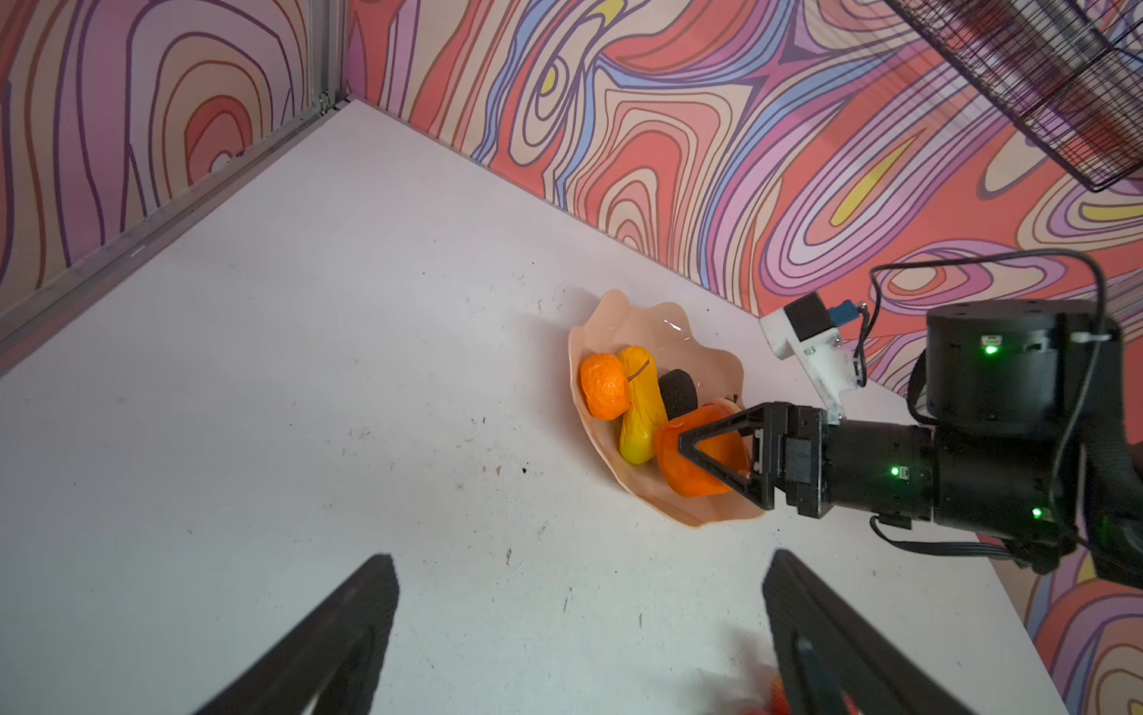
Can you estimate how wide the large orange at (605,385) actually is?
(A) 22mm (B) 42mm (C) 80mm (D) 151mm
B
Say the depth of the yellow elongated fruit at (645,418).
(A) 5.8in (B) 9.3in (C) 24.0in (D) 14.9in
D
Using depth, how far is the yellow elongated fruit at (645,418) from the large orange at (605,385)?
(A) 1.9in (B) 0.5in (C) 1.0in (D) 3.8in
A
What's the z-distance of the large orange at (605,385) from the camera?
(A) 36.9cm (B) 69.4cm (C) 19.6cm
A
